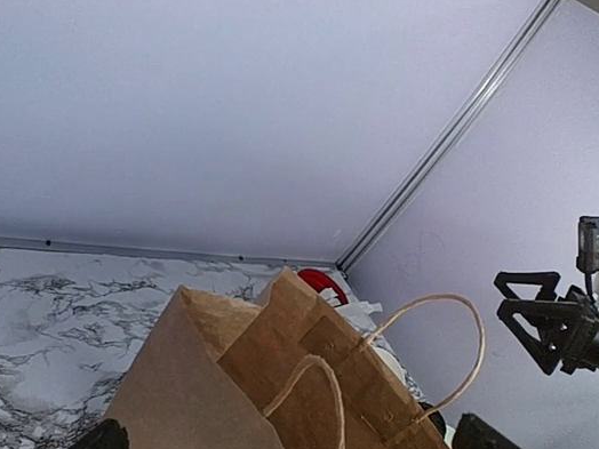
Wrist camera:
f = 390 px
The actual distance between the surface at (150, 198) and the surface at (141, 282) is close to 5.7 inches.
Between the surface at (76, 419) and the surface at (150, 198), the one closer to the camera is the surface at (76, 419).
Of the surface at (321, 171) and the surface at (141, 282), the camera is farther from the surface at (321, 171).
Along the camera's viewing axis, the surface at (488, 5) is 26.4 inches out.
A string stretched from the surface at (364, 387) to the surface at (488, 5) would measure 31.4 inches.
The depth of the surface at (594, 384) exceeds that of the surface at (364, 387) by 11.7 inches.
